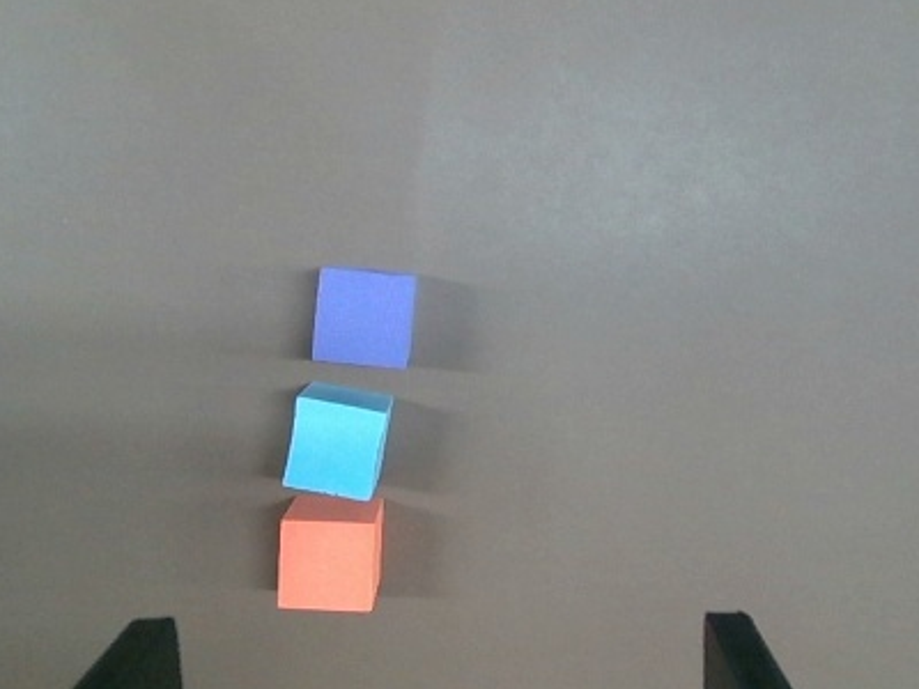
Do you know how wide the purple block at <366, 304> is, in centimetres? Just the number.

6.2

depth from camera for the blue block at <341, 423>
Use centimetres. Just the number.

57.8

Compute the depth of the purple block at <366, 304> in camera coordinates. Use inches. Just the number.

22.4

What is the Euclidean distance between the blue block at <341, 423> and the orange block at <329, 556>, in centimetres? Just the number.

9.0

